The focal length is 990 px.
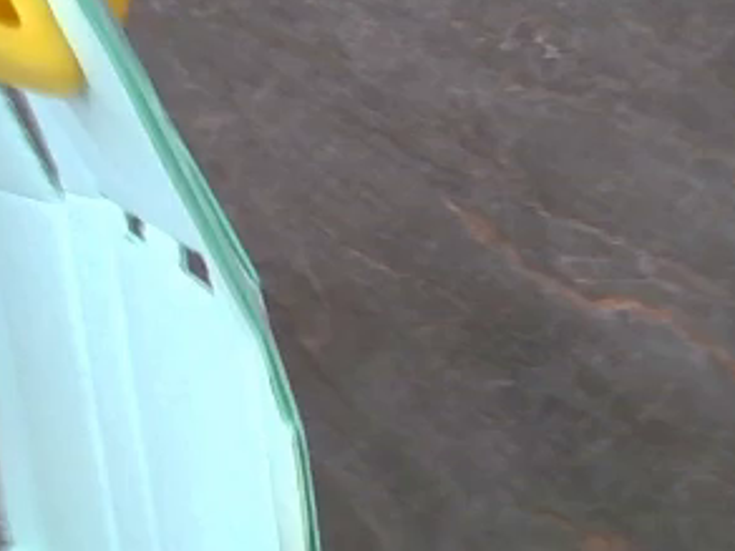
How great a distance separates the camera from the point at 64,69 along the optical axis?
0.12 m

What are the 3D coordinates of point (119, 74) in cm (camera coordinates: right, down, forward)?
(-2.9, -2.4, 11.4)

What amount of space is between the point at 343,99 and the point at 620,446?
0.798 ft

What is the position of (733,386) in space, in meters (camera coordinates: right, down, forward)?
(0.157, 0.047, 0.431)

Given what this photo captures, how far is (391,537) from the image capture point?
16.22 inches

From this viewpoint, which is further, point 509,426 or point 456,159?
point 456,159

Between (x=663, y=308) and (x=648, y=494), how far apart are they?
0.294ft

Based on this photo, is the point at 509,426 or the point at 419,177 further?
the point at 419,177

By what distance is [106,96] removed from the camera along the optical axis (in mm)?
122

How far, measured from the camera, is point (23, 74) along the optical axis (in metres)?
0.12

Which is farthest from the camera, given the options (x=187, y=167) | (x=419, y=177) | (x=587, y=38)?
(x=587, y=38)

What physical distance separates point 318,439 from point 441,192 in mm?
145

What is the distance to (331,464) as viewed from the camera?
0.43 m

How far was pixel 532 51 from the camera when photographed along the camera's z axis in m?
0.55

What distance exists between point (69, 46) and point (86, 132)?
0.075ft

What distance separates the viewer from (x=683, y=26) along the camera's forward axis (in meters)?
0.55

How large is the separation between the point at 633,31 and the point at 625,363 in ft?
0.68

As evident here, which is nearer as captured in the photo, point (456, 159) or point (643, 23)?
point (456, 159)

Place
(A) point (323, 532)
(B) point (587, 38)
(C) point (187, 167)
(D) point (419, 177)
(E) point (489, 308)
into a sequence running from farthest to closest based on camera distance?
(B) point (587, 38)
(D) point (419, 177)
(E) point (489, 308)
(A) point (323, 532)
(C) point (187, 167)

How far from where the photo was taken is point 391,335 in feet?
1.52

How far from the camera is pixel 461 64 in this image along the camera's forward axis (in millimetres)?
552

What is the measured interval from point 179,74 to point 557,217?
23.9cm

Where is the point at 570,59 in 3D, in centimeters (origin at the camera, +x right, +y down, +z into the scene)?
(11.1, -12.0, 54.4)
